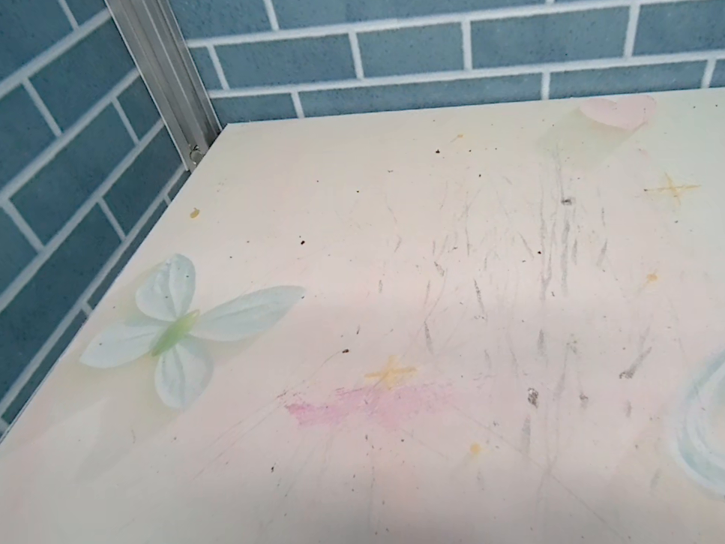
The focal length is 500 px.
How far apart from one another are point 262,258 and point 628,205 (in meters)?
0.218

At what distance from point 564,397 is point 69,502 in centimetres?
21.5

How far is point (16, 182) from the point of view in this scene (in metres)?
0.346

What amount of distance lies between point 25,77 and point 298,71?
0.636 feet

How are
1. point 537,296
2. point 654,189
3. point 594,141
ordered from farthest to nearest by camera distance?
point 594,141 → point 654,189 → point 537,296

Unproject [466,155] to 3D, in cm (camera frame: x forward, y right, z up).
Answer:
(35.1, 7.3, 7.3)

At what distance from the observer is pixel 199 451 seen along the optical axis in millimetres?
228

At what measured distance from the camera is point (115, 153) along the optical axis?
0.425m

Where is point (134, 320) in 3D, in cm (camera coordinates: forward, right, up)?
(30.1, -12.6, -2.7)

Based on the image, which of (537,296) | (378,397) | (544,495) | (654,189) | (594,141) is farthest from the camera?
(594,141)

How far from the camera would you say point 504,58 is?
41.3 cm

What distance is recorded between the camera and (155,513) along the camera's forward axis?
21.1 cm

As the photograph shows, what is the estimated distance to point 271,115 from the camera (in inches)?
19.47

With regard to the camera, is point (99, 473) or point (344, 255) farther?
point (344, 255)

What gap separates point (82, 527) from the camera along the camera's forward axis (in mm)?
214

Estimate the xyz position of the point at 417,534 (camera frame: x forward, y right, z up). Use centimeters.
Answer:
(17.8, 2.1, -9.1)

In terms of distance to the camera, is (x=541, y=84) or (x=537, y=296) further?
(x=541, y=84)

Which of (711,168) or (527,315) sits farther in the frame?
(711,168)

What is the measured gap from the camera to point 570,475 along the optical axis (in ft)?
0.588

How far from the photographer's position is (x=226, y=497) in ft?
0.682

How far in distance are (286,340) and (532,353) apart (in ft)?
0.405

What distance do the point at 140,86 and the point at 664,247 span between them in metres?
0.415

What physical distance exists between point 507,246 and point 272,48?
0.939 feet
